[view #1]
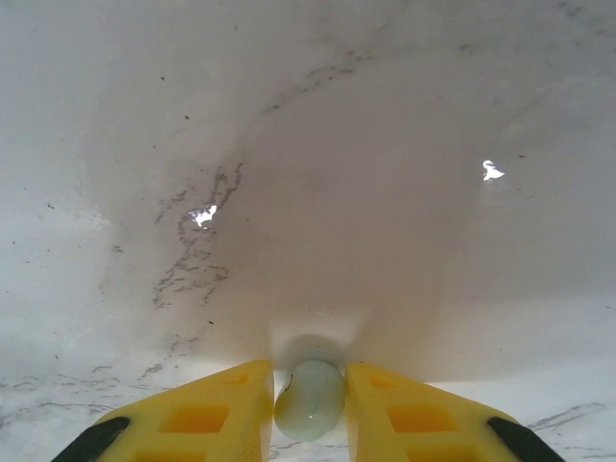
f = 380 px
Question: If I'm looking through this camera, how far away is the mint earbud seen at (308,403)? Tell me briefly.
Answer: 3.4 in.

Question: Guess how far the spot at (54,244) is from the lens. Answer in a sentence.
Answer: I'd say 3.2 in.

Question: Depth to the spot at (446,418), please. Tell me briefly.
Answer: Around 2.7 in.

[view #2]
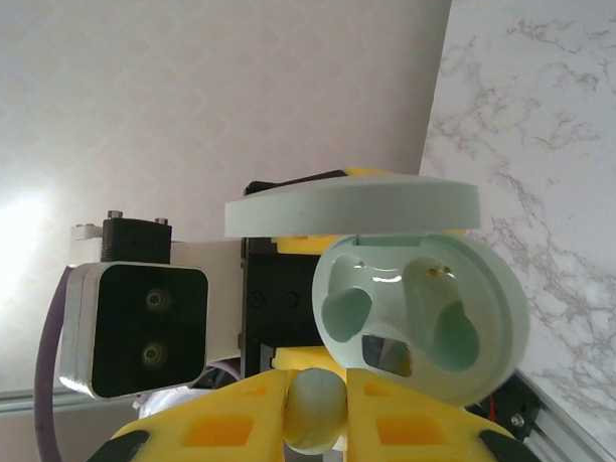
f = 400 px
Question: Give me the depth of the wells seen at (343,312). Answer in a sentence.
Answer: The depth is 4.4 in.

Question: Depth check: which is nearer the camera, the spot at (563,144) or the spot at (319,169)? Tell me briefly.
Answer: Closer: the spot at (563,144)

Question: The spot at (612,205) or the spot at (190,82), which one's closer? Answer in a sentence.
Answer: The spot at (612,205) is nearer.

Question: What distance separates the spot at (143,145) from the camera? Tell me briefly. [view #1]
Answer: Maybe 2.6 in.

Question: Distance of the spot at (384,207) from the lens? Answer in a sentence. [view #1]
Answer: Its depth is about 2.7 in.

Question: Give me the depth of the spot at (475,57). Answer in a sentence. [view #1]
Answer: The camera is 2.1 in from the spot at (475,57).

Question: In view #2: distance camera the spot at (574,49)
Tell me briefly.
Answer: Roughly 15.5 in.

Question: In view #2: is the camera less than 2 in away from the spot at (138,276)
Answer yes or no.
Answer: no

